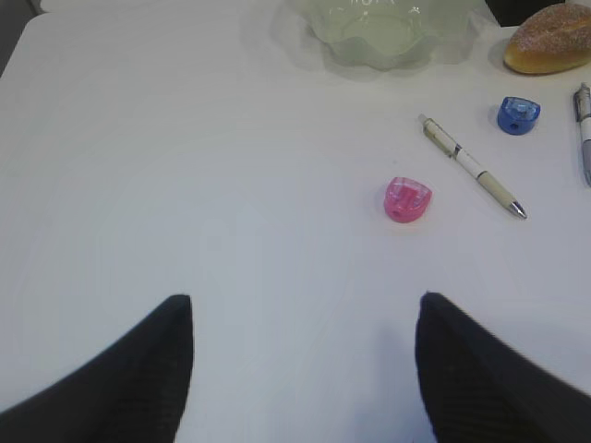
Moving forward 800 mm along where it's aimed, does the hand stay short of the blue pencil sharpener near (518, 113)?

no

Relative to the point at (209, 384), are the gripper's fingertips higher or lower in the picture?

In the picture, the gripper's fingertips appear higher than the point at (209, 384).

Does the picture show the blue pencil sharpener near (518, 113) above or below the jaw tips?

The blue pencil sharpener near (518, 113) appears above the jaw tips in the picture.

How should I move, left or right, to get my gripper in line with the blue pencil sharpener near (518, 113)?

I'd say right.

